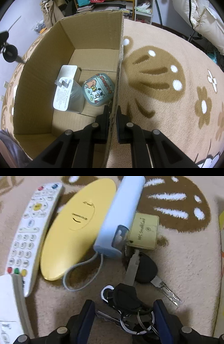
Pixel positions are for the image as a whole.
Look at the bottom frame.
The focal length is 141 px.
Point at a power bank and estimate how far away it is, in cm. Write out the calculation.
Pixel: (120, 214)
Endpoints: (108, 209), (133, 218)
Apparent size = √((133 − 108)² + (218 − 209)²) = 27 px
Actual size ≈ 2.7 cm
Depth = focal length × actual size ÷ apparent size = 141 × 2.7 ÷ 27 = 14.1 cm
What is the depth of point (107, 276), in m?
0.137
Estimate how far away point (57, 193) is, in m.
0.142
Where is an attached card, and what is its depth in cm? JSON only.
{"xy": [144, 231], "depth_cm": 14.8}
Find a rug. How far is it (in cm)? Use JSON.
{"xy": [183, 259], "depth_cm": 14.3}
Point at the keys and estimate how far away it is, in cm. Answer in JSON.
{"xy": [132, 309], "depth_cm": 11.2}
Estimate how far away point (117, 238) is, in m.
0.125
